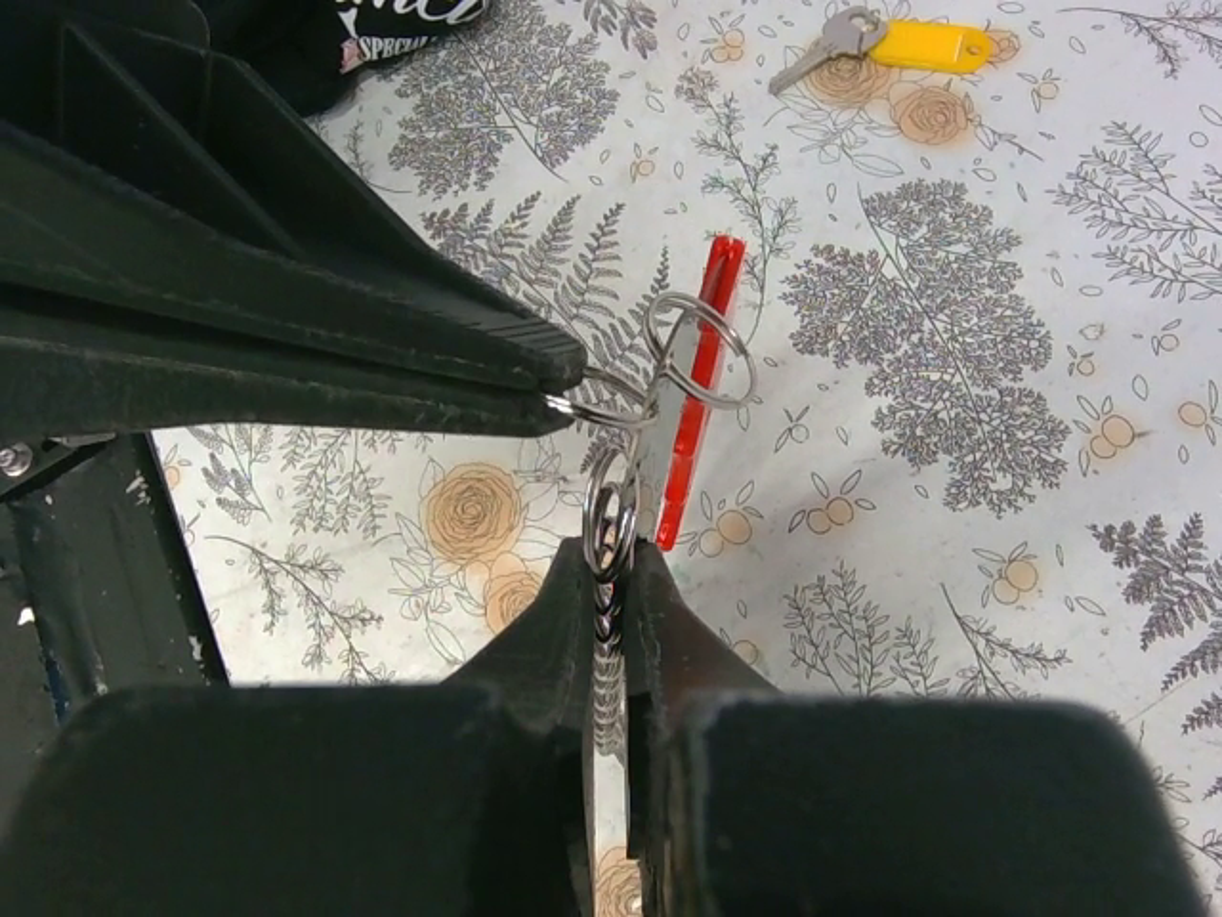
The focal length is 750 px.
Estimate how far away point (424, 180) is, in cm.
32.8
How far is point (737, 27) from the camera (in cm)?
31.9
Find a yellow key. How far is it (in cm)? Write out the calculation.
Location: (919, 46)
Edges: (880, 41), (990, 53)
Apparent size = √((990 − 880)² + (53 − 41)²) = 111 px
Actual size ≈ 4.3 cm
Distance from the camera = focal length × actual size / apparent size = 750 × 4.3 / 111 = 29.1 cm
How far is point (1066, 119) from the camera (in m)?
0.28
